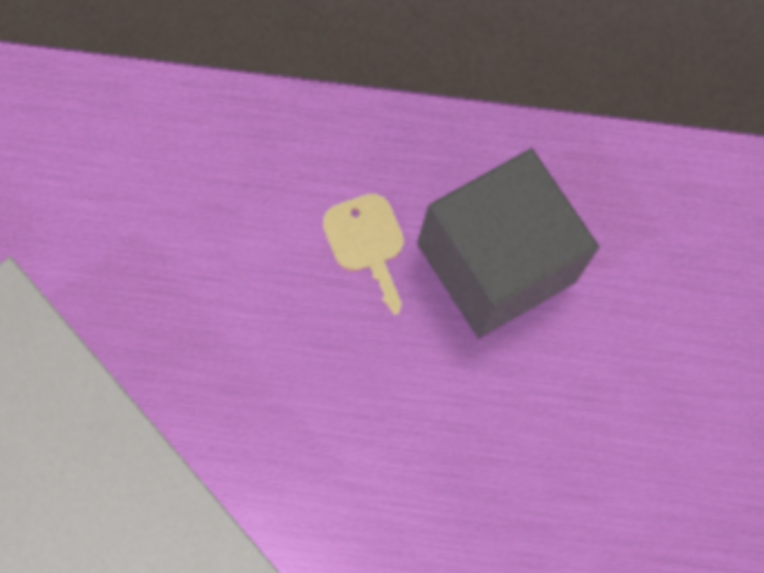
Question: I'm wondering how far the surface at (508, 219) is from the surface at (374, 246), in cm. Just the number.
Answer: 6.1

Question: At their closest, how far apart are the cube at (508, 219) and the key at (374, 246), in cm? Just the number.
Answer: 0.5

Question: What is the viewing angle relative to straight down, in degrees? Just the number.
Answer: 19

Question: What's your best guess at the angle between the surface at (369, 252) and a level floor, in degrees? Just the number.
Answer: 1

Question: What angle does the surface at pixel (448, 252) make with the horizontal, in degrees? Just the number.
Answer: 89

